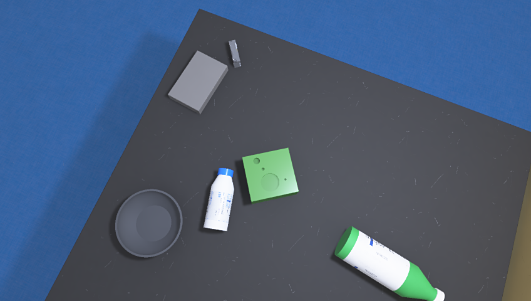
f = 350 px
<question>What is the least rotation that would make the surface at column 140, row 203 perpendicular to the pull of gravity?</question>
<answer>About 42°</answer>
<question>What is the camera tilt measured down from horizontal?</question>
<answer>About 76°</answer>
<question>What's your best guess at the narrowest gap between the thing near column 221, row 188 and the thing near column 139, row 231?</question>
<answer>About 40 millimetres</answer>
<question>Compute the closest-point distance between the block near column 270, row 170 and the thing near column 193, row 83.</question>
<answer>About 140 millimetres</answer>
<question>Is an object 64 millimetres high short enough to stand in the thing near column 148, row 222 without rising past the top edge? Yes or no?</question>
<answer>No</answer>
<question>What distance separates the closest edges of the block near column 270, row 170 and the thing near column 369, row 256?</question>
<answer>About 119 millimetres</answer>
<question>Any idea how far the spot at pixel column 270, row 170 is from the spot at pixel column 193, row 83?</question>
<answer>About 253 millimetres</answer>
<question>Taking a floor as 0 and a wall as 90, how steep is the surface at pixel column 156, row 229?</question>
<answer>About 0°</answer>
